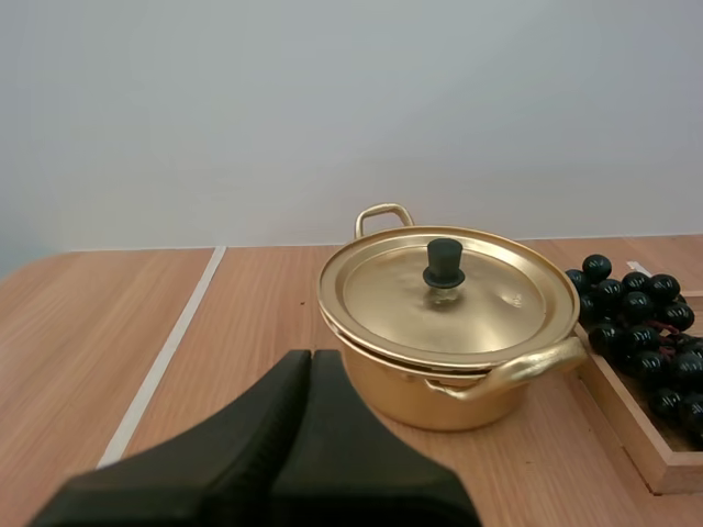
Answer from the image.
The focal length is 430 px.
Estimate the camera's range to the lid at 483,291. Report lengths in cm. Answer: approximately 27.9 centimeters
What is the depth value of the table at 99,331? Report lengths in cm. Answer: approximately 36.7 centimeters
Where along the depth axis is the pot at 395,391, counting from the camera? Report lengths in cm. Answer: approximately 25.2 centimeters
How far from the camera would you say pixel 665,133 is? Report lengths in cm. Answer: approximately 44.2 centimeters
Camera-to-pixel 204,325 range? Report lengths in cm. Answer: approximately 37.2 centimeters
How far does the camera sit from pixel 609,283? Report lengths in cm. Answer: approximately 31.6 centimeters
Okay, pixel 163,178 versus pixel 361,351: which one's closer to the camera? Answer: pixel 361,351
